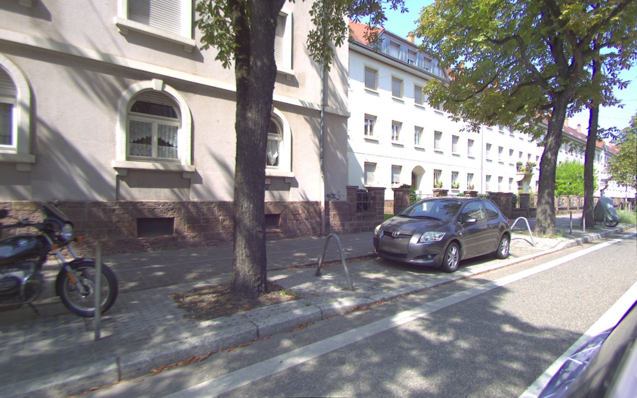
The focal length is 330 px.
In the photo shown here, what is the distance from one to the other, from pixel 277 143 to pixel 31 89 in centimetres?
570

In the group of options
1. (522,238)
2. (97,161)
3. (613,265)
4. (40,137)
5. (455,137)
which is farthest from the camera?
(455,137)

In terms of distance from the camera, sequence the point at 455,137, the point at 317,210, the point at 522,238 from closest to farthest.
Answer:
the point at 317,210
the point at 522,238
the point at 455,137

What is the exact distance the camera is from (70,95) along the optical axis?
21.8 feet

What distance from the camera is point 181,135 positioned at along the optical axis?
817 cm

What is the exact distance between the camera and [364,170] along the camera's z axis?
2079 centimetres

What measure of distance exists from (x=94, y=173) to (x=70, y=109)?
1275mm

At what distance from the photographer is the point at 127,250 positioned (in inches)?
285

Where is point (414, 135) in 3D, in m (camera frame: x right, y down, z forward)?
(7.30, -4.22, 24.05)

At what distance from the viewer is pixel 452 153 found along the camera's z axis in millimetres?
27438

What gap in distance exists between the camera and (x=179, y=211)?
793 cm

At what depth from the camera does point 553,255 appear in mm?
8814

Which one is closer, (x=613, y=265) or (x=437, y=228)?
(x=437, y=228)

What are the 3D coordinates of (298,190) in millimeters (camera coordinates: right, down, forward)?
(-502, -153, 10227)

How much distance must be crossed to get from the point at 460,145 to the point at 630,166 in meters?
11.1

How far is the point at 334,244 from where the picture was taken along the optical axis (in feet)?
28.8

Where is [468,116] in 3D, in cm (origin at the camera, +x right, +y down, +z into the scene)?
(689, -338, 1475)

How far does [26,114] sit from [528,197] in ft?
84.0

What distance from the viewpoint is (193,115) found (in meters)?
8.18

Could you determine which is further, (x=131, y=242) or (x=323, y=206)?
(x=323, y=206)

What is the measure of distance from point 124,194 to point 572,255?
36.8ft

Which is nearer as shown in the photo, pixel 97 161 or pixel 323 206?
pixel 97 161

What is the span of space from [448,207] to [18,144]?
946cm
